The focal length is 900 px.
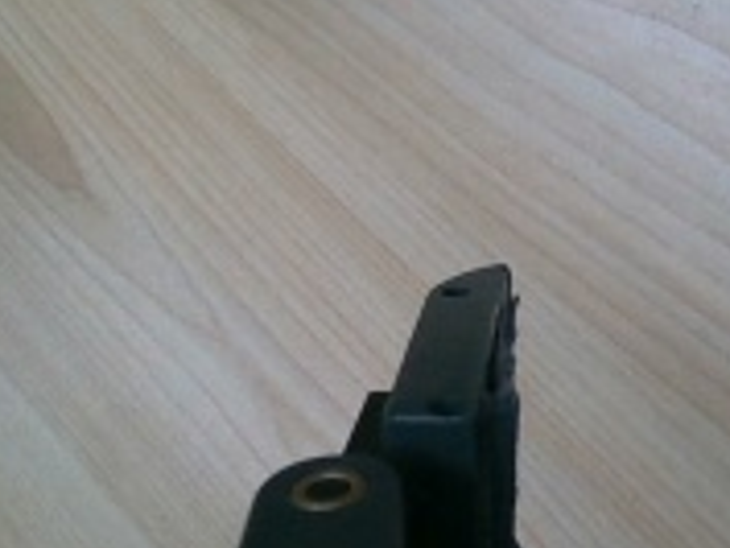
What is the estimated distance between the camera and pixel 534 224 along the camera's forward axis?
18.1 cm

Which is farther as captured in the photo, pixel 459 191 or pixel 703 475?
pixel 459 191

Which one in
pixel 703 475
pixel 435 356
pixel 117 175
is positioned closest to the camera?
pixel 435 356

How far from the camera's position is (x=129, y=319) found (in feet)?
0.673

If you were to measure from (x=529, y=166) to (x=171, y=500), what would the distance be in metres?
0.099

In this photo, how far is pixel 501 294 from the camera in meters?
0.096

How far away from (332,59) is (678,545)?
0.127 meters

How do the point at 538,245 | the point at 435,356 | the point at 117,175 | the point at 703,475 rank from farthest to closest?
1. the point at 117,175
2. the point at 538,245
3. the point at 703,475
4. the point at 435,356

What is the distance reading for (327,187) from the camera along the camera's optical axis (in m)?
0.198

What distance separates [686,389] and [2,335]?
0.147 metres

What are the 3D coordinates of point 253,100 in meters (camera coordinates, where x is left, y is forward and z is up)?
(0.024, 0.210, 0.039)

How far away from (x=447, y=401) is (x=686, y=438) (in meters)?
0.102

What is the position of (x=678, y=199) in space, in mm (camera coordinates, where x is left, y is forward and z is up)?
(-63, 173, 15)

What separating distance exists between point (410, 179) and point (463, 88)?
23 mm

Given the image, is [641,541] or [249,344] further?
[249,344]

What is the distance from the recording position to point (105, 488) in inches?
7.73

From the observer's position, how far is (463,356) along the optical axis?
0.083 meters

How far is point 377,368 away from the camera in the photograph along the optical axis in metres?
0.184

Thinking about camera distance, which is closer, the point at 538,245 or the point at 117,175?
the point at 538,245

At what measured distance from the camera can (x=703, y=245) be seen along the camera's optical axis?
0.552 ft

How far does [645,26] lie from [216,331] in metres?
0.112

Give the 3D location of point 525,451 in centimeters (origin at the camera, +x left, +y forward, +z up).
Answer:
(-3.1, 17.0, -3.4)

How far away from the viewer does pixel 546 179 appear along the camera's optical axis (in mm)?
183
